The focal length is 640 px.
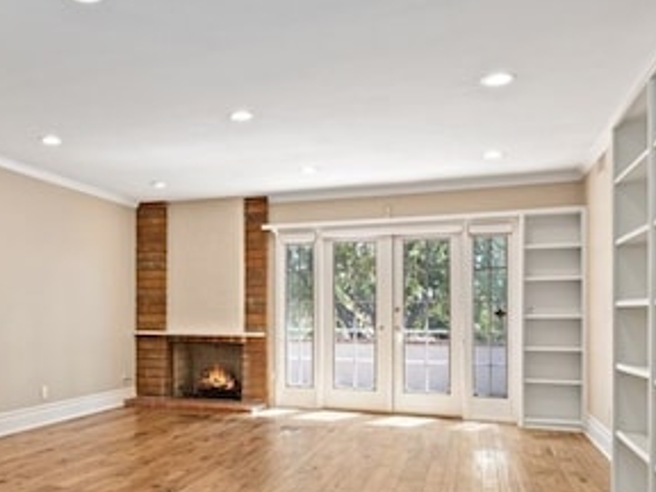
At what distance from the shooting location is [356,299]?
722cm

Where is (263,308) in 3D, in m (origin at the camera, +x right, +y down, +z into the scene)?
(-0.77, 0.72, 7.27)

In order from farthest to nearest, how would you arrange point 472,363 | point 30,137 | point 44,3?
point 472,363 → point 30,137 → point 44,3

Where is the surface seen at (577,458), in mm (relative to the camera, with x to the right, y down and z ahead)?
(1802, 1621, 5170)

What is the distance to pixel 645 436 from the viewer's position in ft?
11.6

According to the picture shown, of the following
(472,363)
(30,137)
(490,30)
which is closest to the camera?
(490,30)

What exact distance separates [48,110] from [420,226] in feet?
13.4

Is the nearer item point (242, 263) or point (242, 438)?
point (242, 438)

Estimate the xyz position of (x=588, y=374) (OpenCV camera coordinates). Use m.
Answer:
(2.24, 1.19, 6.27)

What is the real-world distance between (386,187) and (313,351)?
1.93 meters

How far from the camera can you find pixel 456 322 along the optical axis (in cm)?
690

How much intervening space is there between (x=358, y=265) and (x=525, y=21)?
4114mm

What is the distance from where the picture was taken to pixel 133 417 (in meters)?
6.18

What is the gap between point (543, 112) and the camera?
15.8ft

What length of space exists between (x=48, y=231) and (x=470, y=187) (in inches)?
165

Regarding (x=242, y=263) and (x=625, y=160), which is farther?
(x=242, y=263)

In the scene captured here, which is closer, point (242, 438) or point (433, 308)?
point (242, 438)

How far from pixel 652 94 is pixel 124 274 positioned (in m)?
5.58

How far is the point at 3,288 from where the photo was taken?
5168mm

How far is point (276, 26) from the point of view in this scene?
3.15 metres

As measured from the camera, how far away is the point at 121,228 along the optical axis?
726cm

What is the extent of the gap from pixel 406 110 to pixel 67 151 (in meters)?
2.72

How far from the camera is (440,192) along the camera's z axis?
705 centimetres
